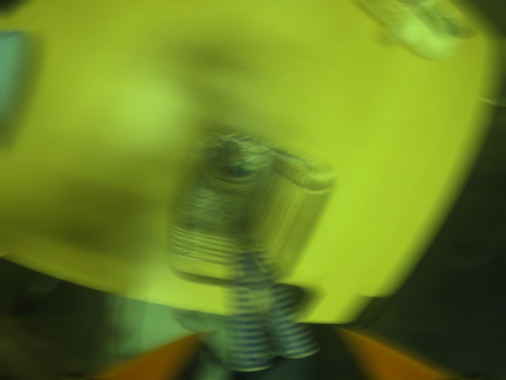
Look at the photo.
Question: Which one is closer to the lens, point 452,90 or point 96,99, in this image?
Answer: point 96,99

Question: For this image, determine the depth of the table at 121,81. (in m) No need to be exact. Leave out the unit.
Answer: 0.20

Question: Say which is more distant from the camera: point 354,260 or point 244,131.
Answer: point 354,260

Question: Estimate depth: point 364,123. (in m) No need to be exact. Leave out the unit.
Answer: 0.27

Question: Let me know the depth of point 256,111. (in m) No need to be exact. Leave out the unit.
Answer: 0.24

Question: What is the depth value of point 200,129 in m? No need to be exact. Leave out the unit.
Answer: 0.23

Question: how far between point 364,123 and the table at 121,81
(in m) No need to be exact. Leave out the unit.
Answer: 0.25

